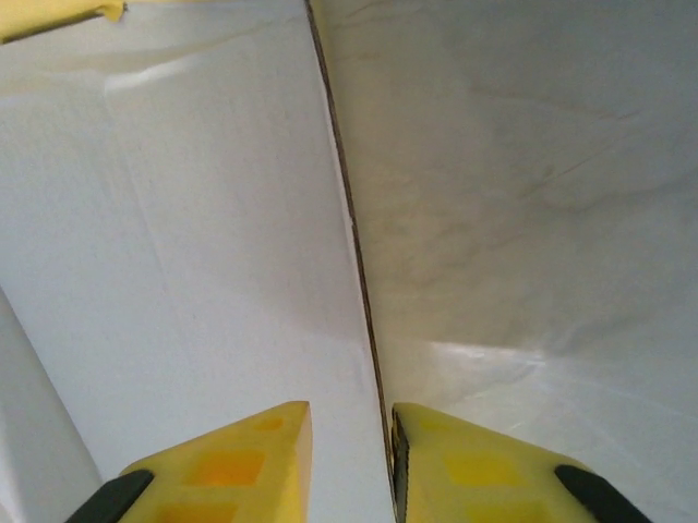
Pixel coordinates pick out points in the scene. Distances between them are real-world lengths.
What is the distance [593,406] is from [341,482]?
0.080 meters

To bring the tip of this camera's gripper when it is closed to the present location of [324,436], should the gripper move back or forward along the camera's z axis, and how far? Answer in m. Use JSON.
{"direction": "forward", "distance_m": 0.039}

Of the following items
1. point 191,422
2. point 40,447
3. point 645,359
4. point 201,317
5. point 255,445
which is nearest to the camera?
point 255,445

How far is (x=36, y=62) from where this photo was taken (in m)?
0.105

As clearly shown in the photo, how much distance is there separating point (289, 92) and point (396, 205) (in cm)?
3.3

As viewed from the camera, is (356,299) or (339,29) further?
(356,299)

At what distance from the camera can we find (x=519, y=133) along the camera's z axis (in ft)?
0.265

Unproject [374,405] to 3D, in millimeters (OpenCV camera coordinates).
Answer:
(9, 40, 120)

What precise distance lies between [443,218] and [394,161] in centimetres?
1.6

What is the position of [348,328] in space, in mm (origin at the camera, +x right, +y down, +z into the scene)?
(1, 17, 112)

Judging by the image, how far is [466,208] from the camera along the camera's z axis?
0.295ft

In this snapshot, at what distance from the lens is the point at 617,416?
100 millimetres

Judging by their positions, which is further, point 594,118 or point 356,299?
point 356,299

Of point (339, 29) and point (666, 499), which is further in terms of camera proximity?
point (666, 499)

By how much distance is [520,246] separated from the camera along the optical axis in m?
0.090

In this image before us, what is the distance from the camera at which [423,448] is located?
7.0 centimetres

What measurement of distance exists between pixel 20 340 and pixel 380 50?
0.161 metres

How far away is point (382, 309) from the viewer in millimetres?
106

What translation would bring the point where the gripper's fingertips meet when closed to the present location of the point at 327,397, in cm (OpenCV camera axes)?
(-0.6, 0.4, 3.1)

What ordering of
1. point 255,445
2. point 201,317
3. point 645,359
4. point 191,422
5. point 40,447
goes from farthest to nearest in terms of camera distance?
point 40,447, point 191,422, point 201,317, point 645,359, point 255,445

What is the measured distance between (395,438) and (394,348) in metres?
0.028

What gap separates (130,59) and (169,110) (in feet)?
0.046

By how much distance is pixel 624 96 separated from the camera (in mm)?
74

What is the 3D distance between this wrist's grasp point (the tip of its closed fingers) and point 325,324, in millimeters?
28

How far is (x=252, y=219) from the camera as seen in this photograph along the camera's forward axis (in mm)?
106

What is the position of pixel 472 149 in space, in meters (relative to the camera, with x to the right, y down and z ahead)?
(0.025, -0.022, 0.084)

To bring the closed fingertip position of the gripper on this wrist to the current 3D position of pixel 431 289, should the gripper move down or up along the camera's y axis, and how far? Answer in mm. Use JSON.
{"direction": "up", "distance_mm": 29}
